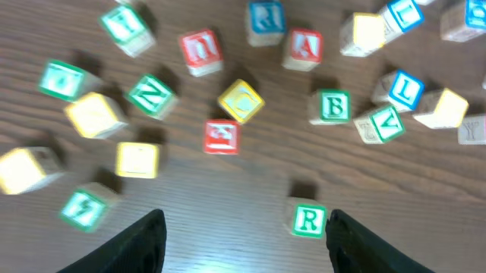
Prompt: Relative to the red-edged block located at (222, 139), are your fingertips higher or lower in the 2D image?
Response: lower

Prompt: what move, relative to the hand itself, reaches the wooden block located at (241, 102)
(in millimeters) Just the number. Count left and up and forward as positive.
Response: (2, 0, 147)

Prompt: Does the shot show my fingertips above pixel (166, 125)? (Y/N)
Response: N

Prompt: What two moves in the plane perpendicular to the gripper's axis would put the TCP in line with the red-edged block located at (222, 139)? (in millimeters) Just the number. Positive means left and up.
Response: (20, -28)

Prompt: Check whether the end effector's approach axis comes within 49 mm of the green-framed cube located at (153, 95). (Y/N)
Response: N

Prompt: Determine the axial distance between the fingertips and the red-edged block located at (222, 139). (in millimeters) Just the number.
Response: 129

